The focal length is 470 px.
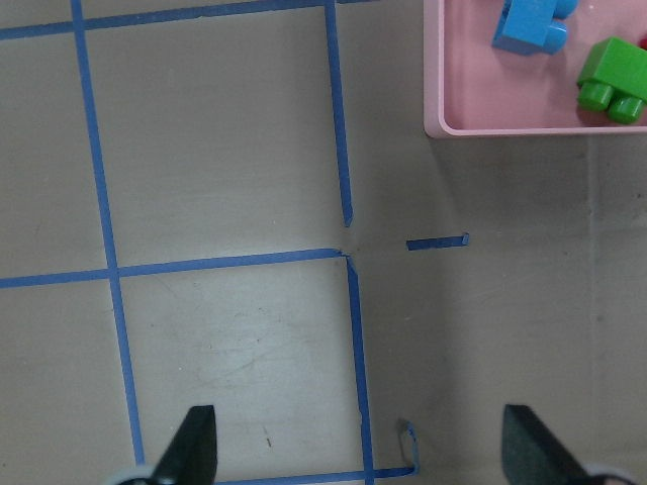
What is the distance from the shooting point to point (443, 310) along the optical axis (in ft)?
1.558

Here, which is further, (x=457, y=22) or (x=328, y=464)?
(x=328, y=464)

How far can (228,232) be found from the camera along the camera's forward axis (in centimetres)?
46.9

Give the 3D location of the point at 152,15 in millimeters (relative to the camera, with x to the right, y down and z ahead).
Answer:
(-165, -217, 444)

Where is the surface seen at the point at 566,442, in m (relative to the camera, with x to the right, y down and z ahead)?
(0.252, 0.207, 0.490)

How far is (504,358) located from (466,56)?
0.301 metres

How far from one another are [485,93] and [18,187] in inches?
18.37

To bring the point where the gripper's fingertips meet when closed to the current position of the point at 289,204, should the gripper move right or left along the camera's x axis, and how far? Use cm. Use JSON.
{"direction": "left", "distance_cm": 4.9}

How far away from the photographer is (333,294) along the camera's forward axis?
47.5 centimetres

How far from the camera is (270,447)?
495mm

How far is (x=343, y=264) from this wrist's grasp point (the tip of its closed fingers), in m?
0.313

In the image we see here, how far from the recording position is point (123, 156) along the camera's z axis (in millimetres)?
461

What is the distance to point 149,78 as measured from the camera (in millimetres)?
451

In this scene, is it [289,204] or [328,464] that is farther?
[328,464]

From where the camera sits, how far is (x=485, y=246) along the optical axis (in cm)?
46.7

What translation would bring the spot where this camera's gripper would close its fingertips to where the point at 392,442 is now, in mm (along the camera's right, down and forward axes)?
(57, 150, 332)

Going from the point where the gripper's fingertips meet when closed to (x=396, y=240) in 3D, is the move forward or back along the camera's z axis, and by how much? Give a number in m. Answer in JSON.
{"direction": "forward", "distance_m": 0.307}

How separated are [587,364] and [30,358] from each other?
22.61 inches

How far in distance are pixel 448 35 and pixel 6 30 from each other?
42.2cm

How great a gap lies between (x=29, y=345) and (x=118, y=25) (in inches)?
13.11

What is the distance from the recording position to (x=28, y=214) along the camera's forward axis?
0.469 metres

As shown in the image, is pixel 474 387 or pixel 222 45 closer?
pixel 222 45

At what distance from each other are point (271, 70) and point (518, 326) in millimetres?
353

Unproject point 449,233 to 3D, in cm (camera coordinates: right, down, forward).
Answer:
(12.2, -1.1, 46.6)

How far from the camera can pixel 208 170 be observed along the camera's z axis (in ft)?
1.514
